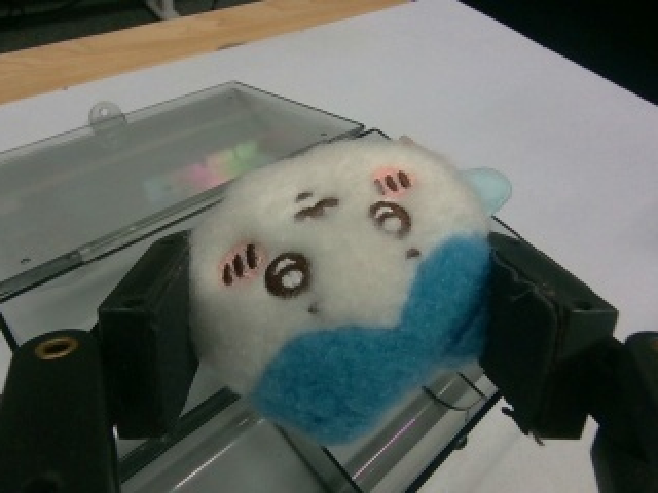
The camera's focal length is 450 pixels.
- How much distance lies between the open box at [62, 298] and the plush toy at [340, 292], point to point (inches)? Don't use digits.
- six inches
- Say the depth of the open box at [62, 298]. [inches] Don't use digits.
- seven inches
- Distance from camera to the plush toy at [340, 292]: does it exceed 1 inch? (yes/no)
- yes
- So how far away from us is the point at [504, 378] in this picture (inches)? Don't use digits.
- three inches
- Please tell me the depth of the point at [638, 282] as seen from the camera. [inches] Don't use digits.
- ten inches
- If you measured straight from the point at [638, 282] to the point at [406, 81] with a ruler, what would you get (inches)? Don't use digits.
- eight inches
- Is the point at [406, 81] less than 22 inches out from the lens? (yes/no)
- yes
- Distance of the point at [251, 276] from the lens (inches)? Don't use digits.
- three inches
